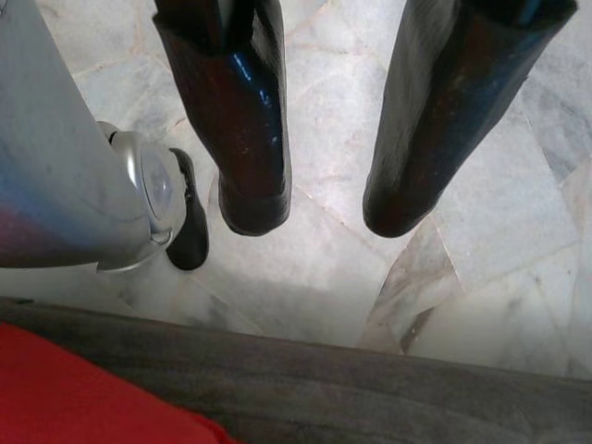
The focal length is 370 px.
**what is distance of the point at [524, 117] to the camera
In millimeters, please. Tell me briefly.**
695 mm or so.

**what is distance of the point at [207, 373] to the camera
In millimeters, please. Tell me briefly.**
264 mm or so.

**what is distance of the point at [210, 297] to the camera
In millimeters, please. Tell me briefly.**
599 mm or so.

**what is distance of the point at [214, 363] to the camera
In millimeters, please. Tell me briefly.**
276 mm or so.

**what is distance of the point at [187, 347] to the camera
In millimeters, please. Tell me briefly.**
295 mm or so.

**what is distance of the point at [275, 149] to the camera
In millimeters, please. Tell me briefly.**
65 mm or so.

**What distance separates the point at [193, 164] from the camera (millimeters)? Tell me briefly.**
I'd estimate 591 mm.

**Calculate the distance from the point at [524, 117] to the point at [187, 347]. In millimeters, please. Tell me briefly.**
Estimated: 729 mm.

